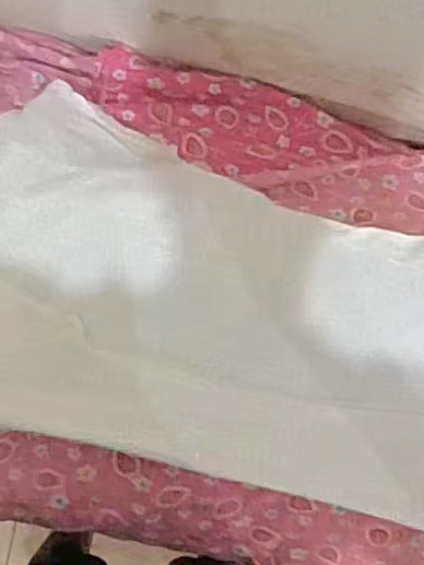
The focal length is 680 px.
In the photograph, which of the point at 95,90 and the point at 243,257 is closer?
the point at 243,257

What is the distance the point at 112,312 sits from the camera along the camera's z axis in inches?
24.35

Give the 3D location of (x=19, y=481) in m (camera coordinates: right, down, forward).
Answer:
(-0.185, 0.191, 0.637)

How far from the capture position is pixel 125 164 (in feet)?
2.113

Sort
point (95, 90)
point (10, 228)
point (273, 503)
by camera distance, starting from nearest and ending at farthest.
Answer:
point (10, 228), point (273, 503), point (95, 90)

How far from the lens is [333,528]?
663mm

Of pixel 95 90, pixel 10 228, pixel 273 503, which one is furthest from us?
pixel 95 90

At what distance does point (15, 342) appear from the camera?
1.980 ft

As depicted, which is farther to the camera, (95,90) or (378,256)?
(95,90)

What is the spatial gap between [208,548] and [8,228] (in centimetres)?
38.2

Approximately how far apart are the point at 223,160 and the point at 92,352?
229mm

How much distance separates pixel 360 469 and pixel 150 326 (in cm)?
23.5

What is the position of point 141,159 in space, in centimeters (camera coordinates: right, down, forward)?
(-6.6, -11.5, 65.2)

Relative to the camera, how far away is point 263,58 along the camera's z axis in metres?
0.662

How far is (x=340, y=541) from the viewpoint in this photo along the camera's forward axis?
67.4 centimetres

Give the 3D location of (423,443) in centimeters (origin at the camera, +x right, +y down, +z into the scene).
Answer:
(20.3, 15.4, 63.9)

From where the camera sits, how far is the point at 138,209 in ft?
2.053

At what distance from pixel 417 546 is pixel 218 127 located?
0.478 meters

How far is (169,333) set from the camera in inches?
24.69

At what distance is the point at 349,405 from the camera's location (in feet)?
2.048

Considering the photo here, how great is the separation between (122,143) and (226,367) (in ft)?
0.771

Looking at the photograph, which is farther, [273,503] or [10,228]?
[273,503]

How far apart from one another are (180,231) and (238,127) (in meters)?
0.149
